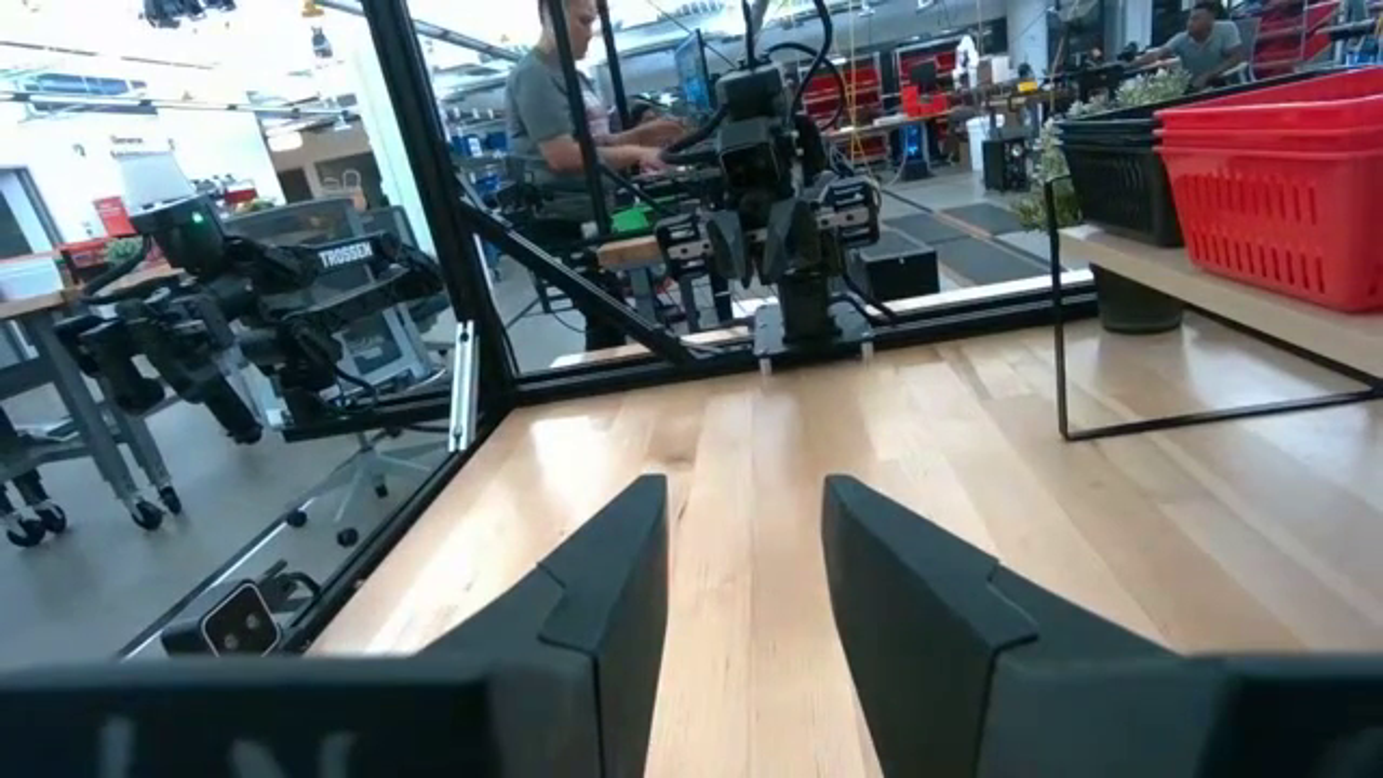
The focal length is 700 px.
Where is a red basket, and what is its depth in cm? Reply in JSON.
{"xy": [1276, 206], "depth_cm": 26.0}
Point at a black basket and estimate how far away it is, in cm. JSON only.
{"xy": [1120, 184], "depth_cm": 39.2}
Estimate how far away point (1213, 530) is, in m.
0.381
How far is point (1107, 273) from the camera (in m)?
0.676
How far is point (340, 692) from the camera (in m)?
0.034
